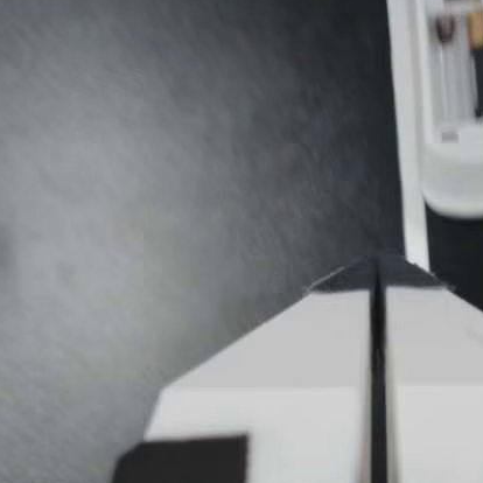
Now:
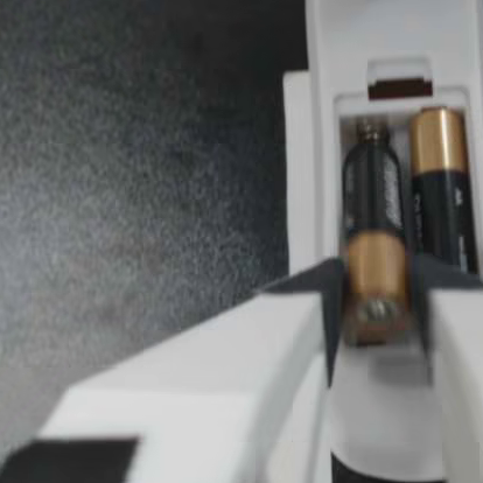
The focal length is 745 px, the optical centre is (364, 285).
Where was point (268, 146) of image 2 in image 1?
[378, 34]
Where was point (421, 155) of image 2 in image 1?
[474, 36]
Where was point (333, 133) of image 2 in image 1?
[422, 24]
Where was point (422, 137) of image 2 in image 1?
[474, 24]
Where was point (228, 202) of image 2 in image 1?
[356, 70]
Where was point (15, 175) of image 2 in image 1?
[225, 60]
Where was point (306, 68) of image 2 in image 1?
out of view
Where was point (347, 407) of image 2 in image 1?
[436, 181]
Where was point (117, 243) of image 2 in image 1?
[291, 99]
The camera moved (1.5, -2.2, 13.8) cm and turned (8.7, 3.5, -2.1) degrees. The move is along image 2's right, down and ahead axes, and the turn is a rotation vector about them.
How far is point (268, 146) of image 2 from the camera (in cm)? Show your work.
In image 1: (378, 34)
Lens distortion: small
Corrected for the turn = (378, 34) rotated by (-8.7, -3.5, 2.1) degrees = (340, 154)
Shift in x = 340 - 268 = 72 px
Pixels from centre = 340 - 364 = -24 px
Depth = (focal length * move right - pixels from centre * move ahead) / shift = (745 * 1.5 - (-24) * 13.8) / 72 = (1117.5 - (-331.2)) / 72 = 1448.7 / 72 = 20.1 cm
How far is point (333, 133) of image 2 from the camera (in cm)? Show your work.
In image 1: (422, 24)
Lens distortion: small
Corrected for the turn = (422, 24) rotated by (-8.7, -3.5, 2.1) degrees = (382, 147)
Shift in x = 382 - 333 = 49 px
Pixels from centre = 382 - 364 = 18 px
Depth = (focal length * move right - pixels from centre * move ahead) / shift = (745 * 1.5 - 18 * 13.8) / 49 = (1117.5 - 248.4) / 49 = 869.1 / 49 = 17.7 cm
